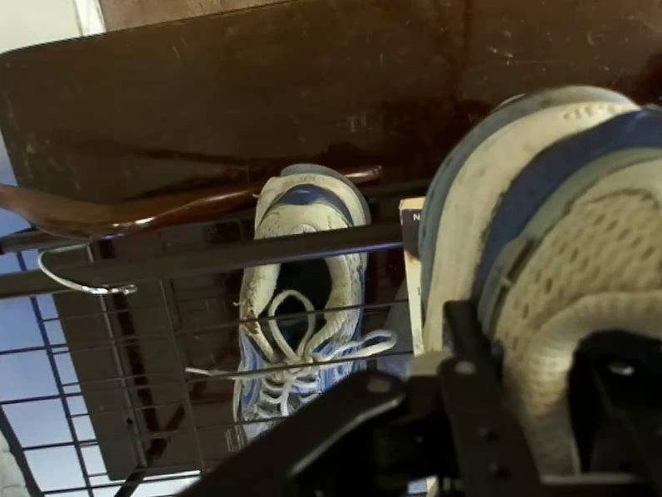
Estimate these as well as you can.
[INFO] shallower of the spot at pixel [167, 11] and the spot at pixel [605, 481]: spot at pixel [605, 481]
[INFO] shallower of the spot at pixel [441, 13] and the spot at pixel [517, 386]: spot at pixel [517, 386]
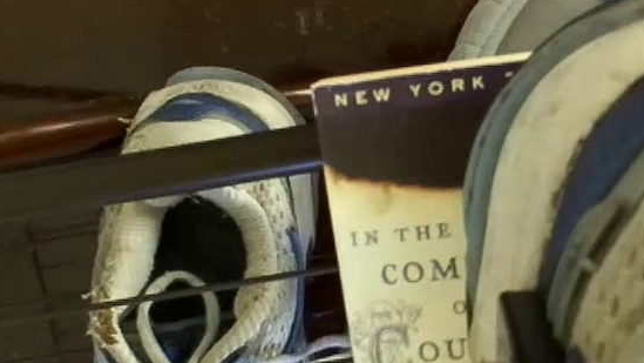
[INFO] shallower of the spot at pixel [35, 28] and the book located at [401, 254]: book located at [401, 254]
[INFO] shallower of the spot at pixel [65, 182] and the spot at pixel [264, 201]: spot at pixel [65, 182]
